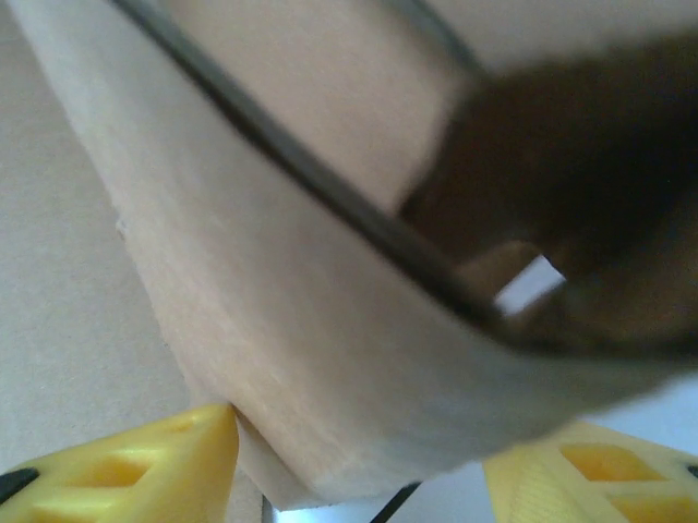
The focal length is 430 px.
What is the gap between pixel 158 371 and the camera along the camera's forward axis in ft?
0.550

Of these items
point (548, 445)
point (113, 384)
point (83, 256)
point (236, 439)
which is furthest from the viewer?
point (83, 256)

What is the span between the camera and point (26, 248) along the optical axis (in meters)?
0.186

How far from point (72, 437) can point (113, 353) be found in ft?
0.105

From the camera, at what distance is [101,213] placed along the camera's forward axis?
0.646ft

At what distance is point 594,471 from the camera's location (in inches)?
2.80

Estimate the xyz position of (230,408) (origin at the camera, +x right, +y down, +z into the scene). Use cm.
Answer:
(-2.5, 3.0, 9.0)

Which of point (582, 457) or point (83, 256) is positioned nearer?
point (582, 457)

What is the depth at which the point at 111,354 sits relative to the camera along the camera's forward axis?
0.169 m

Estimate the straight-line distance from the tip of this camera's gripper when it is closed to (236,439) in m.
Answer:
0.027

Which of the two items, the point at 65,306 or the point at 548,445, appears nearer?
the point at 548,445

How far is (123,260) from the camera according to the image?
18.7 centimetres

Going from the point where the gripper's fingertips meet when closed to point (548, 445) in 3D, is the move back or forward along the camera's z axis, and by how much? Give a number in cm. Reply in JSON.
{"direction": "back", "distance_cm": 2.4}

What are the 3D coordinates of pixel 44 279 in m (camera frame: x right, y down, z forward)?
(-0.129, 0.006, 0.180)

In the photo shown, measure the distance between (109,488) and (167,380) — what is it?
0.370ft

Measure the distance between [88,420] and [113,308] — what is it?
44 mm

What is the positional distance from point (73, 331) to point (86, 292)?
0.017m

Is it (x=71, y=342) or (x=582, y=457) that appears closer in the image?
(x=582, y=457)

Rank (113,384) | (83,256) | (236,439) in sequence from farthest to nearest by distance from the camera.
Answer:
1. (83,256)
2. (113,384)
3. (236,439)

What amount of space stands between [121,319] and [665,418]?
0.227m

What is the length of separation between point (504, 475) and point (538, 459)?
0.017 metres

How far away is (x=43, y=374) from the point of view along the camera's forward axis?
0.536ft

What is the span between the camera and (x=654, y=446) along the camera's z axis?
2.68 inches

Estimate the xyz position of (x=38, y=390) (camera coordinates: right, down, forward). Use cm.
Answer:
(-11.7, 4.7, 16.0)

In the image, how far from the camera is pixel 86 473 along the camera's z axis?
0.219 ft

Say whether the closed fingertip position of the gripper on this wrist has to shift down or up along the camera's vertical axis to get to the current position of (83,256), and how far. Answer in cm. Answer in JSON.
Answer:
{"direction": "up", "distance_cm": 3.9}

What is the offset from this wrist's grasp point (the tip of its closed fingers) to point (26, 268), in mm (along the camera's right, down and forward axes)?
(-139, -33, 89)
